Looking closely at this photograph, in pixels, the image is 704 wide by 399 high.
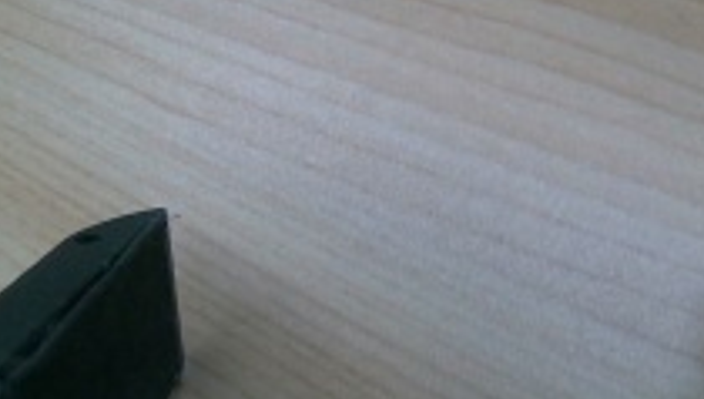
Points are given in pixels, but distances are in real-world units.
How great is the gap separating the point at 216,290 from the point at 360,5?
0.062 metres

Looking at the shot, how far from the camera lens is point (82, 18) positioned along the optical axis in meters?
0.142

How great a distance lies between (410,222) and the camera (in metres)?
0.119

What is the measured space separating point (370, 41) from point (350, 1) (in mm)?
10

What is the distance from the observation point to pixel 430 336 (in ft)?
0.357

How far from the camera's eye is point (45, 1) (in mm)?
144

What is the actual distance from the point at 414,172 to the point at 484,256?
19mm

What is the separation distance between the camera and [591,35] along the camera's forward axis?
132mm

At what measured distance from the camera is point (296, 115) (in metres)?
0.130

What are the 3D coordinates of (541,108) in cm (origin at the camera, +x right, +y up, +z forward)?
(3.4, 1.6, 12.8)

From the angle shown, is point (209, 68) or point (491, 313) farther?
point (209, 68)

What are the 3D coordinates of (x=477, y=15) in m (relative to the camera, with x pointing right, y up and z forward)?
(0.024, 0.035, 0.136)

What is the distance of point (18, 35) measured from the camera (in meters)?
0.140

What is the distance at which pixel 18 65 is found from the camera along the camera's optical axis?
0.136m

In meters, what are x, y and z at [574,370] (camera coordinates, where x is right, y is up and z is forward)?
(0.033, -0.025, 0.106)

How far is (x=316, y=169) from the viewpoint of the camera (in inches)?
4.92

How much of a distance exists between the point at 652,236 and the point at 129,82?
95 mm

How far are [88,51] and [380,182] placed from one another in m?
0.061

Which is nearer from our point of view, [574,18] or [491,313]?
[491,313]

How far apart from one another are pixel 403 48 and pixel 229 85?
33mm
